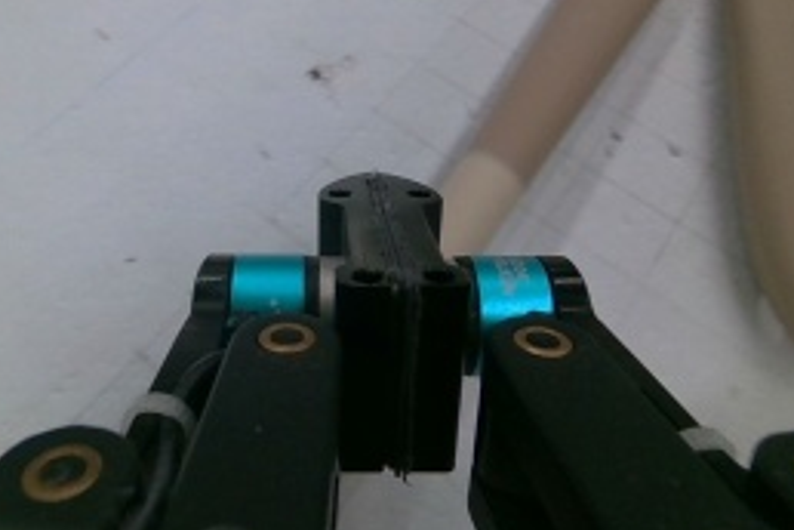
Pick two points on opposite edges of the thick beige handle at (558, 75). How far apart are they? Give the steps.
Real size: about 1.9 cm
Opposite edges: (526, 53), (589, 97)
Size in pixels = sqrt((589 - 526)^2 + (97 - 53)^2) = 77 px
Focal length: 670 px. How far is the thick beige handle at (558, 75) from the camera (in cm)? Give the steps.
Depth = focal length * real size / size in pixels = 670 * 1.9 / 77 = 16.5 cm
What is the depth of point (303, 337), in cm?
6.7
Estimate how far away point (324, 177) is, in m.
0.15
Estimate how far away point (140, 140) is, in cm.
15.9
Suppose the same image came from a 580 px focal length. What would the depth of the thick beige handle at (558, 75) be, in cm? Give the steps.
Depth = focal length * real size / size in pixels = 580 * 1.9 / 77 = 14.3 cm
